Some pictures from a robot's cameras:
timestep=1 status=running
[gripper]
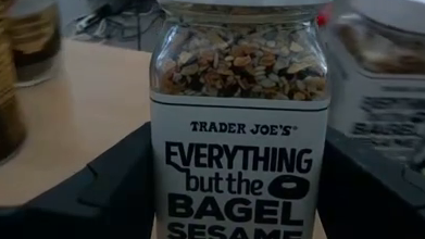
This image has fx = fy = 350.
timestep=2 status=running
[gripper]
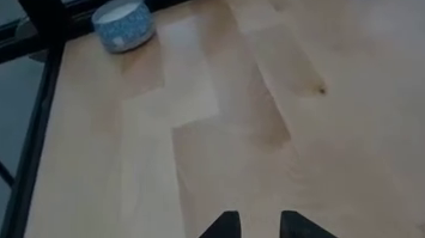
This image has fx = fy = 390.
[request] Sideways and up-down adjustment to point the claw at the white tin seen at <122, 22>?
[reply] 117 mm to the left, then 48 mm up
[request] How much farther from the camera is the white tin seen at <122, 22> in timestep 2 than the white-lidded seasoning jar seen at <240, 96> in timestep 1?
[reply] 332 mm
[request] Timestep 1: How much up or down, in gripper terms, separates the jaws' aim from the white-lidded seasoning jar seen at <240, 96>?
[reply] 25 mm up
